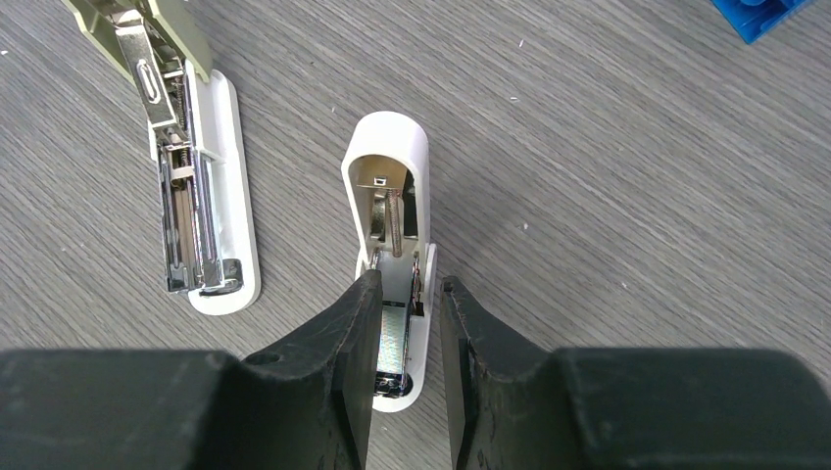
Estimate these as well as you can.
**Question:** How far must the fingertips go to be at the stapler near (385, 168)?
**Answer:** about 4.8 cm

